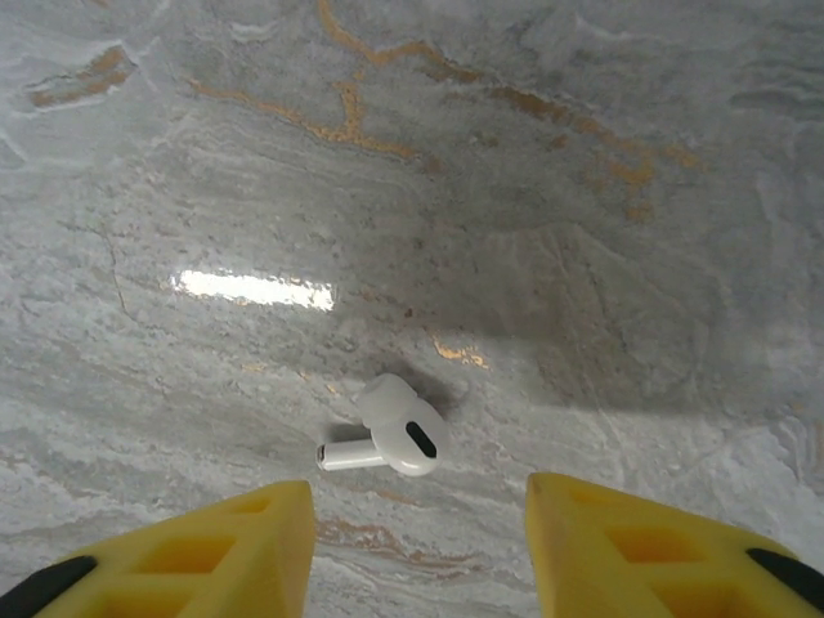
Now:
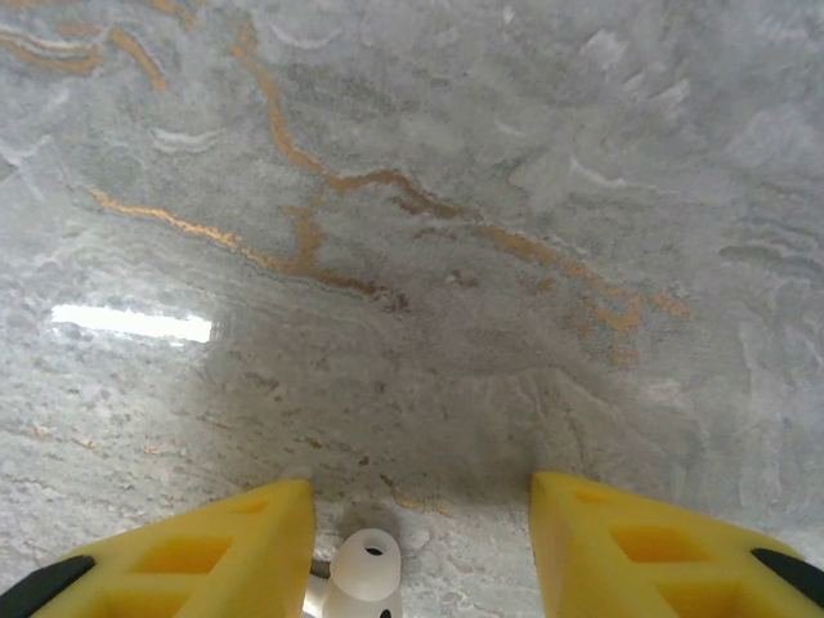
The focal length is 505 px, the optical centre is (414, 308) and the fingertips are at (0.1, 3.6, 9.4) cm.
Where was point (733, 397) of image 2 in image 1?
[753, 251]
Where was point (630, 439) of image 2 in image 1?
[649, 295]
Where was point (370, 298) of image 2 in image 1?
[406, 160]
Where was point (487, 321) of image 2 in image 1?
[508, 178]
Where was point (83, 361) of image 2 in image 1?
[189, 225]
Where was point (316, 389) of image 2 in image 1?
[365, 246]
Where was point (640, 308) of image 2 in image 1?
[652, 161]
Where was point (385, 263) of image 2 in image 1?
[417, 128]
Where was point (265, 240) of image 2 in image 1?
[319, 113]
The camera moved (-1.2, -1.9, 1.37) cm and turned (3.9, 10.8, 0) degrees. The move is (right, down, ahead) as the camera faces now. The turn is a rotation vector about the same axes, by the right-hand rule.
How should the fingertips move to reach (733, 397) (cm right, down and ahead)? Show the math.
Same point in image 1: (753, 251)
Lens distortion: small
Corrected for the turn = (753, 251) rotated by (-3.9, -10.8, 0) degrees = (628, 290)
Shift in y = 290 - 397 = -107 px
Pixels from centre = 290 - 308 = -18 px
Depth = (focal length * move down - pixels from centre * move ahead) / shift = (505 * (-1.9) - (-18) * 1.37) / (-107) = (-959.5 - (-24.66)) / (-107) = -934.84 / (-107) = 8.7 cm
Right of the camera = (x - centre x) * depth / focal length = (733 - 414) * 8.7 / 505 = 5.5 cm
Down from the camera = (y - centre y) * depth / focal length = (397 - 308) * 8.7 / 505 = 1.5 cm
Offset = (right, down, depth) - fingertips = (5.5, 1.5, 8.7) - (0.1, 3.6, 9.4) = (5.4, -2.1, -0.7) cm
Would closing now pinch that exact spot? no
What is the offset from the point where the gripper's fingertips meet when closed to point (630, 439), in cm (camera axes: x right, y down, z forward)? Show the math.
Same point in image 1: (649, 295)
Lens distortion: small
Corrected for the turn = (649, 295) rotated by (-3.9, -10.8, 0) degrees = (541, 329)
Shift in y = 329 - 439 = -110 px
Pixels from centre = 329 - 308 = 21 px
Depth = (focal length * move down - pixels from centre * move ahead) / shift = (505 * (-1.9) - 21 * 1.37) / (-110) = (-959.5 - 28.77) / (-110) = -988.27 / (-110) = 9.0 cm
Right of the camera = (x - centre x) * depth / focal length = (630 - 414) * 9.0 / 505 = 3.8 cm
Down from the camera = (y - centre y) * depth / focal length = (439 - 308) * 9.0 / 505 = 2.3 cm
Offset = (right, down, depth) - fingertips = (3.8, 2.3, 9.0) - (0.1, 3.6, 9.4) = (3.7, -1.3, -0.4) cm
Would closing now pinch that exact spot? maybe
